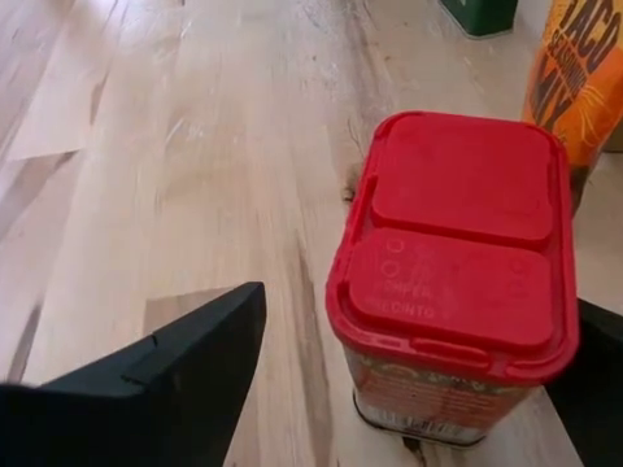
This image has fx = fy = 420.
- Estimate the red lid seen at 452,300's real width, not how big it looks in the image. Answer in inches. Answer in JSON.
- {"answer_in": 1.8}
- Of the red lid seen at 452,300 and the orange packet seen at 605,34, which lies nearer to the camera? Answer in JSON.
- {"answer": "red lid"}
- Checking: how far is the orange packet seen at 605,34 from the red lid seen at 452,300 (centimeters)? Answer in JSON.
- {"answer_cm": 9.7}
